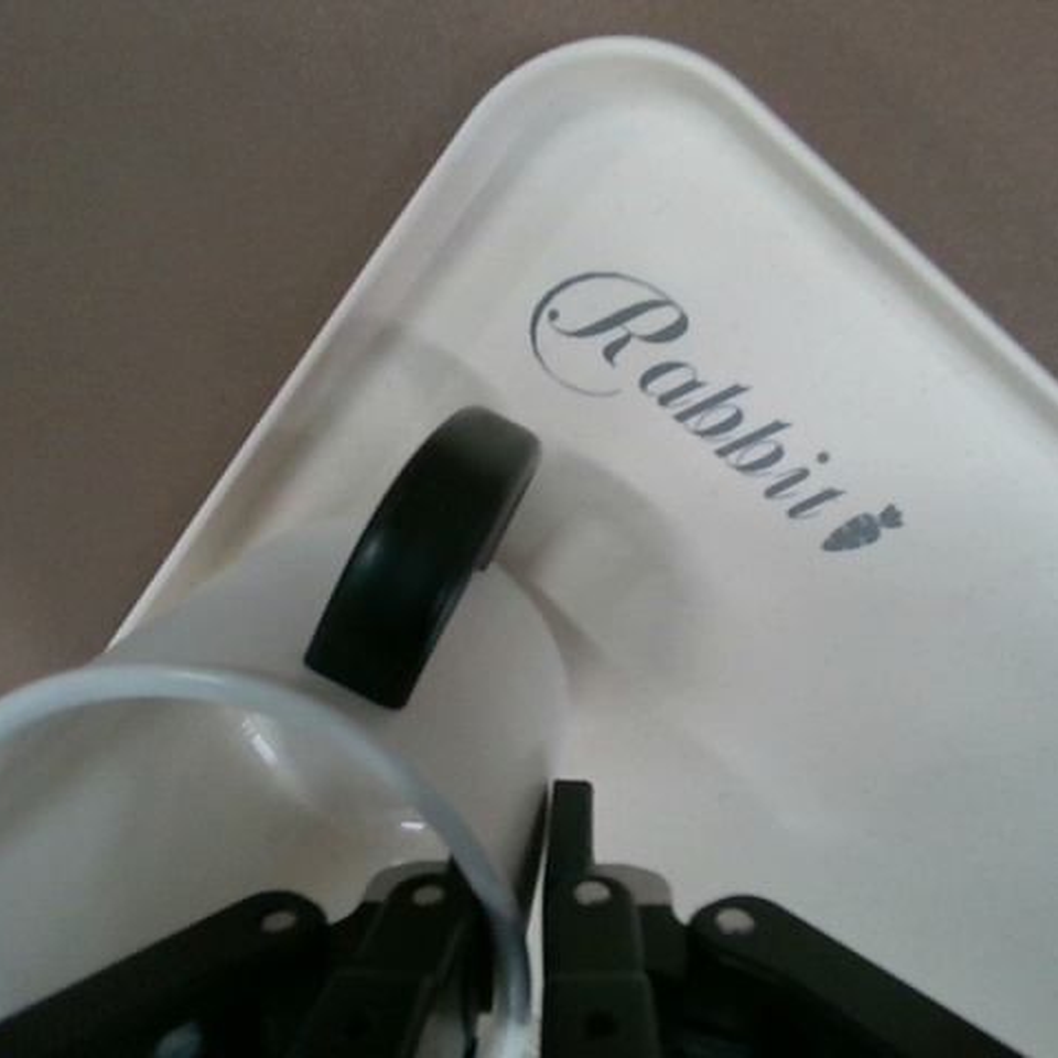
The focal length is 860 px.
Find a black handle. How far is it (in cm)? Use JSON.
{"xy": [441, 516], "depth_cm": 11.3}
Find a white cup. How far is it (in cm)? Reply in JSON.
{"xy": [188, 772], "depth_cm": 17.8}
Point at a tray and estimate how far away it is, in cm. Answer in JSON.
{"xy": [926, 682], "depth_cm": 18.9}
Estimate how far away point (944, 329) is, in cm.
16.5
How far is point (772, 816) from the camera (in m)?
0.20
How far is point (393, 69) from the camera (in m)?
0.16
